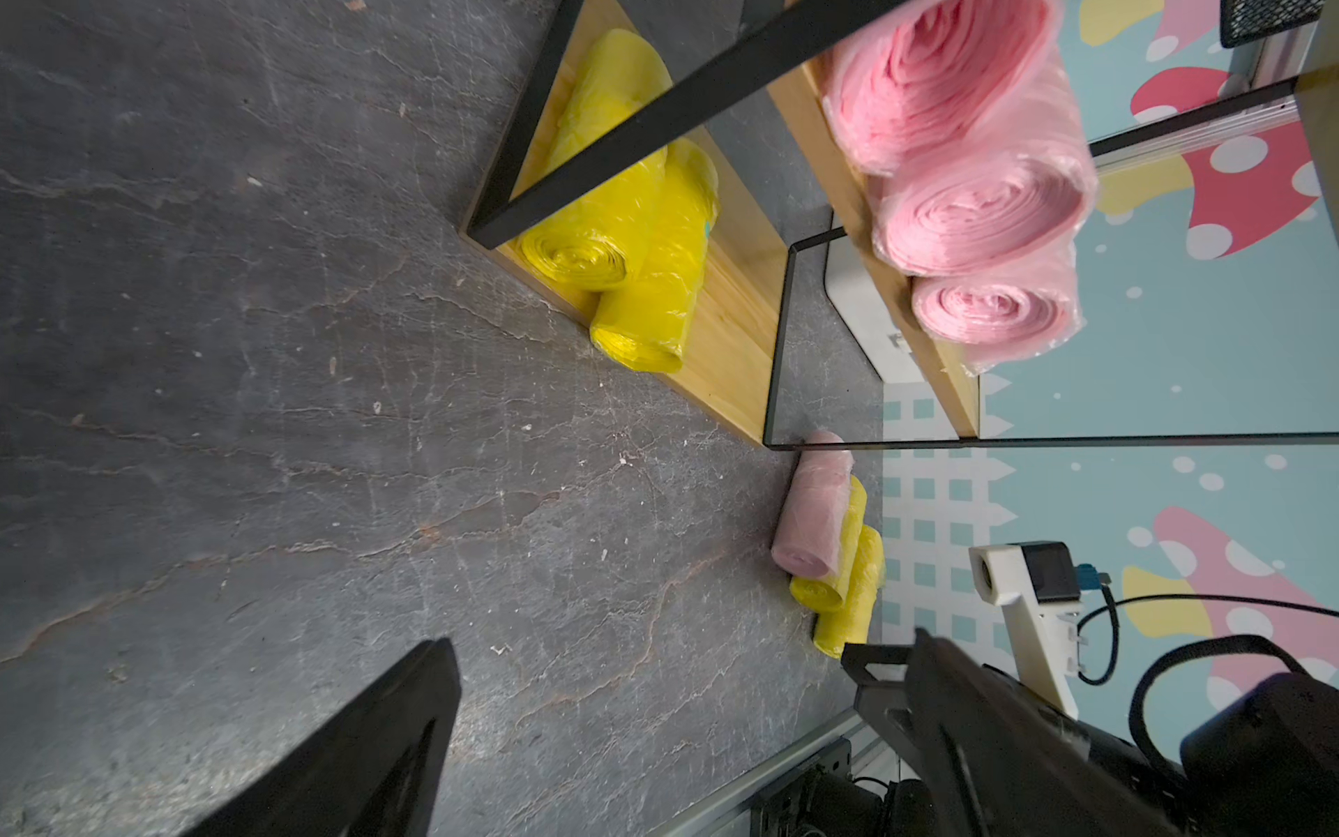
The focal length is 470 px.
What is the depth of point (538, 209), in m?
0.191
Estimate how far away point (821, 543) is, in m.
0.404
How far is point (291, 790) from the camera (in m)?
0.063
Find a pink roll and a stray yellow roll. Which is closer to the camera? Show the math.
Pink roll: at (806, 545), depth: about 40.4 cm
Stray yellow roll: at (844, 626), depth: about 45.6 cm
Depths: 40.4 < 45.6
Closer to the camera: pink roll
